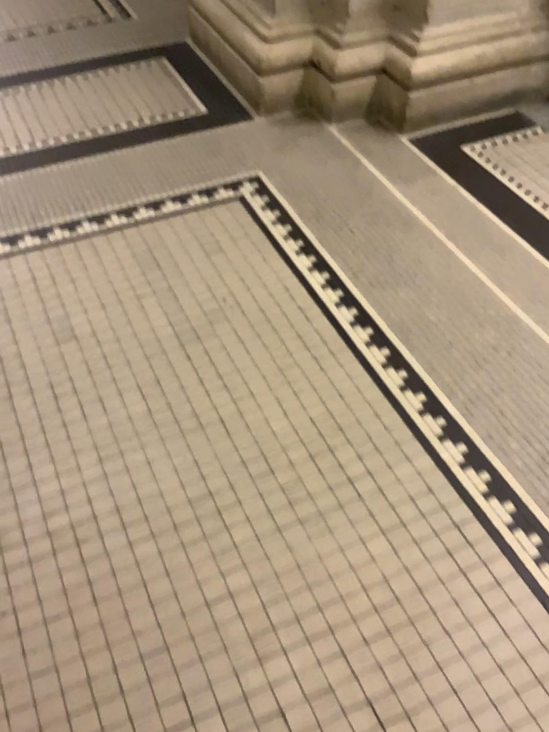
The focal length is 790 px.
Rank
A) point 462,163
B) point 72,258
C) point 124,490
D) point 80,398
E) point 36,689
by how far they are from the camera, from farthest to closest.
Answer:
1. point 462,163
2. point 72,258
3. point 80,398
4. point 124,490
5. point 36,689

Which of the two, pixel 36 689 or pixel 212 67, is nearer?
pixel 36 689

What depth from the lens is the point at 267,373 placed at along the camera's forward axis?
179 cm

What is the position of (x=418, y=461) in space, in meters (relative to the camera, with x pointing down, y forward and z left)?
(0.19, 1.59, -0.29)

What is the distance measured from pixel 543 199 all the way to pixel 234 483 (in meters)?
1.33

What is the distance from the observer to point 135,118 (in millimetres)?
2744

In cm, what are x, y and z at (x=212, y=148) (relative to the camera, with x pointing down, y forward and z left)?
(-70, 257, 20)

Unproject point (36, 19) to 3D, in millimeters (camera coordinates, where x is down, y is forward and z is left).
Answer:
(-1496, 3452, 1030)

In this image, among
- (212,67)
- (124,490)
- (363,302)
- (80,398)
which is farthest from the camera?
(212,67)

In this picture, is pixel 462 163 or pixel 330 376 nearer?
pixel 330 376

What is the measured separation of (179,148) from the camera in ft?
8.46

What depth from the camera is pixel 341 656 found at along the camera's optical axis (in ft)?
4.27

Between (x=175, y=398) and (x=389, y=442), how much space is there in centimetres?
48

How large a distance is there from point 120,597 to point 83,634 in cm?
9

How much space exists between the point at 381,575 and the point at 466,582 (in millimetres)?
150

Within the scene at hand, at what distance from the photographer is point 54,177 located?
246 centimetres

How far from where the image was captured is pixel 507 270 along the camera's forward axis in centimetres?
204

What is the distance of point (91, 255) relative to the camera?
7.09 ft

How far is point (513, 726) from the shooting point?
1207mm

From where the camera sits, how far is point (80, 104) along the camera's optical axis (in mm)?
2838

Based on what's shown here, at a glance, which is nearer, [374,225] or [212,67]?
[374,225]

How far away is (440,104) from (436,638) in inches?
69.7

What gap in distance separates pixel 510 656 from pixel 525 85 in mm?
1938
